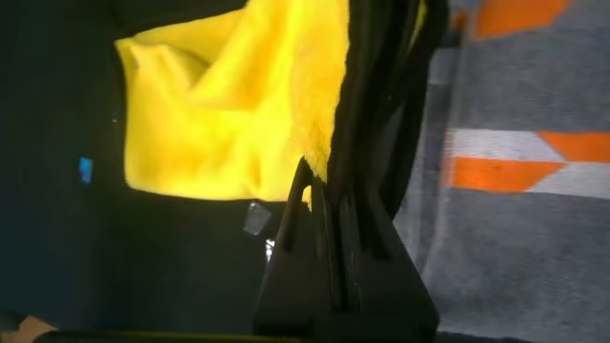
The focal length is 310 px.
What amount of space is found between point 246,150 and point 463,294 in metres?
0.172

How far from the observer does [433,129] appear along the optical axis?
17.9 centimetres

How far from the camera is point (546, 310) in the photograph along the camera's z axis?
16.4 cm

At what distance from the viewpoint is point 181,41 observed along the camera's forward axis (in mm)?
244

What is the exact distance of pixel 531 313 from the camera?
0.167m

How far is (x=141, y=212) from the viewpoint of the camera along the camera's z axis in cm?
30.4

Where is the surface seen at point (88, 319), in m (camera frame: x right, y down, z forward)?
(-0.260, 0.176, 0.371)

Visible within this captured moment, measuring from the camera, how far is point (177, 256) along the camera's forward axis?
29.9 centimetres

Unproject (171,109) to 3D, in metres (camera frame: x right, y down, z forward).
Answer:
(-0.106, -0.053, 0.248)

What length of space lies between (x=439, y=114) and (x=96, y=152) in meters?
0.315

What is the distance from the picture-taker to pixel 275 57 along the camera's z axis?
20.2 cm

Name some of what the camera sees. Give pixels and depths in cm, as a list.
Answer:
- yellow towel (238, 113): 22.9 cm
- grey towel (534, 249): 16.4 cm

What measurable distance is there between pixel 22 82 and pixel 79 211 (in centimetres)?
14.9

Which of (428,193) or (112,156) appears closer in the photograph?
(428,193)

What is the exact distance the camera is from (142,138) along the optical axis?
0.260m

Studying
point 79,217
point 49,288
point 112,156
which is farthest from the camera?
point 49,288

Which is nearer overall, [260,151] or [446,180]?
[446,180]

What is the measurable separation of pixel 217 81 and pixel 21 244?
37.6cm
